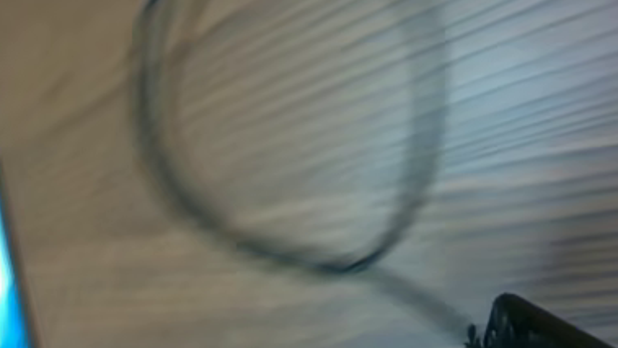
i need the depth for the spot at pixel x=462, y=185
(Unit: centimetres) 26.6
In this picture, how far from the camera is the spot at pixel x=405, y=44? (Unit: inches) 10.7
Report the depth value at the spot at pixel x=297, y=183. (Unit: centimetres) 29.7
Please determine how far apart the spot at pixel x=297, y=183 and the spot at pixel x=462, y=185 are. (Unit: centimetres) 8.4
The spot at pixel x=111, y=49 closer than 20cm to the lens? no
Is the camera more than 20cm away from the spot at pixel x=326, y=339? yes
